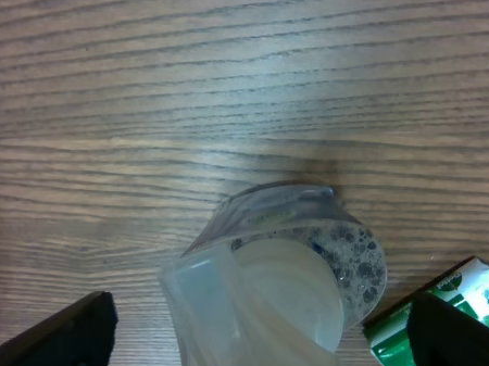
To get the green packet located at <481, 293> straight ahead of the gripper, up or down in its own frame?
down
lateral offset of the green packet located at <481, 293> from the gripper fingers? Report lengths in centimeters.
right 13 centimeters
